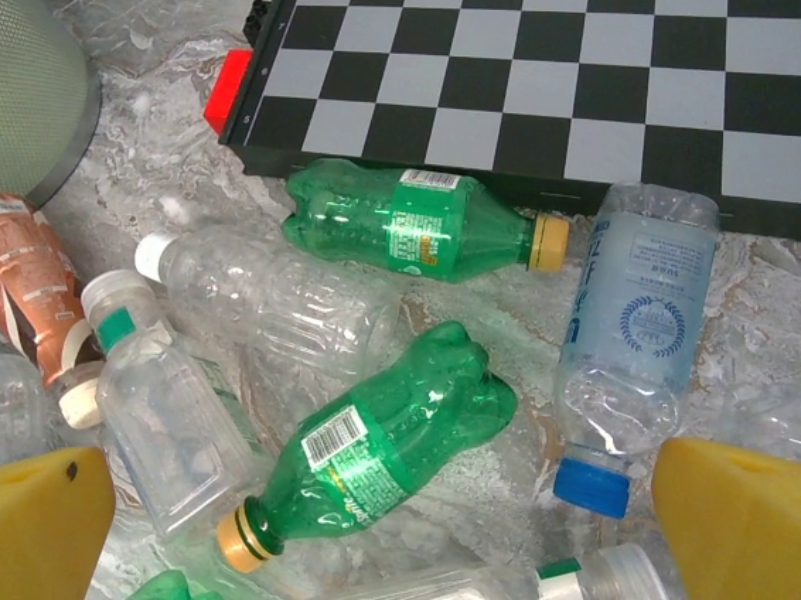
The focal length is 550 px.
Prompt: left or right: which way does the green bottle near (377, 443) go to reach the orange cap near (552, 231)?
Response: right

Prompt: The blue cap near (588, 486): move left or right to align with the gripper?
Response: left

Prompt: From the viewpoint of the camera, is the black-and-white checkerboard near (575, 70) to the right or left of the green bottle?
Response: right

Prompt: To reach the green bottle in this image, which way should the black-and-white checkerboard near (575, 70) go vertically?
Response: down

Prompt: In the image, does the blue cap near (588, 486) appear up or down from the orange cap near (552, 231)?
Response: down

